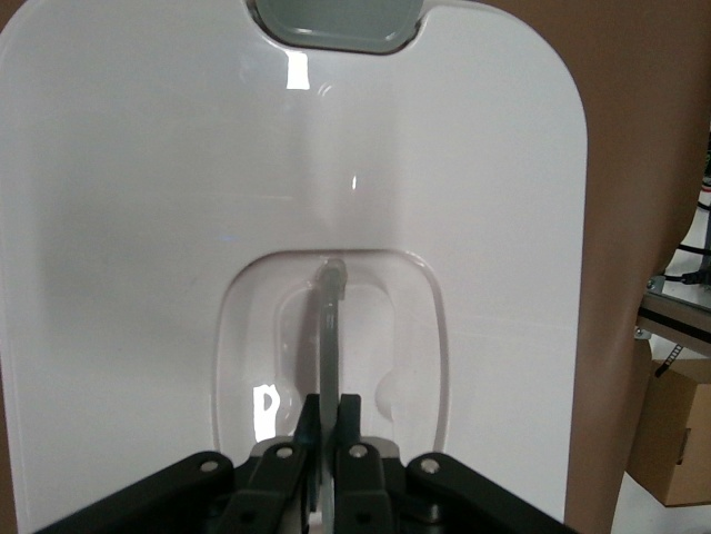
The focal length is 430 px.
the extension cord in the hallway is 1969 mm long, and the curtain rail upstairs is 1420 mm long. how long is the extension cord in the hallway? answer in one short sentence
the extension cord is 1969 mm long.
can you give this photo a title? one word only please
grasping
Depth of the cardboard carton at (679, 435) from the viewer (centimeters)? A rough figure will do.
52 centimetres
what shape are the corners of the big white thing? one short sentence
its corners are rounded.
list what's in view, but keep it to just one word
gripper
